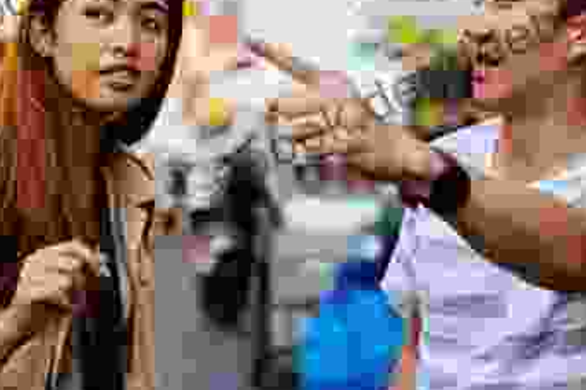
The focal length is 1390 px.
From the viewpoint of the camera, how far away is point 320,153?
1.36m

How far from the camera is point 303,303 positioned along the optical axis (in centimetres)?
961

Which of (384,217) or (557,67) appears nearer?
(557,67)

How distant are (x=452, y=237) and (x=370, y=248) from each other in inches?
248

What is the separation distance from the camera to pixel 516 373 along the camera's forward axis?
6.39ft

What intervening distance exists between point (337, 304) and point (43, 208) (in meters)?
4.53

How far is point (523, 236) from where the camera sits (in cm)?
150

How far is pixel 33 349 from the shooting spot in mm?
1985

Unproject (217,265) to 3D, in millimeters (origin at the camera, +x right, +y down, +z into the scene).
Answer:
(-725, 676, 13367)

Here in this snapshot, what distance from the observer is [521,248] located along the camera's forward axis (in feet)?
4.93

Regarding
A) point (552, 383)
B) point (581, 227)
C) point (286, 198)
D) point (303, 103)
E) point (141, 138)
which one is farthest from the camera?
point (286, 198)

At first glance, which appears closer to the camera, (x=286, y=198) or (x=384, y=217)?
(x=384, y=217)

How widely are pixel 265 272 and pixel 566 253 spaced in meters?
8.32

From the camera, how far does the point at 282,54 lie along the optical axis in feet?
5.61

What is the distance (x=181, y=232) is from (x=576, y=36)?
26.1m

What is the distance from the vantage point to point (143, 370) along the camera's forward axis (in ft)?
7.29

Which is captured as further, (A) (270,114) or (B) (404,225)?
(B) (404,225)

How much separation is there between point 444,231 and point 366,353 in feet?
14.3

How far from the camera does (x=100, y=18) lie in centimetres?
209

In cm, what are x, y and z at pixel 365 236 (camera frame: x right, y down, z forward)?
(48, 28, 945)

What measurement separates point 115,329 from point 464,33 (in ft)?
2.29

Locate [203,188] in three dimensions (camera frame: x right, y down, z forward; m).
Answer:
(-1.27, -0.10, 19.74)

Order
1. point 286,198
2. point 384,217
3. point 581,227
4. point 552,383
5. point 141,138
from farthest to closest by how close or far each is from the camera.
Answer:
point 286,198, point 384,217, point 141,138, point 552,383, point 581,227
